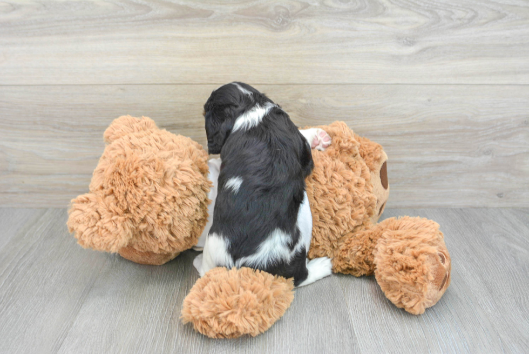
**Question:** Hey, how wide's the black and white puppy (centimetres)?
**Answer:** 12.4 centimeters

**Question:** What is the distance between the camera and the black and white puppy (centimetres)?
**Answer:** 66.8 centimeters

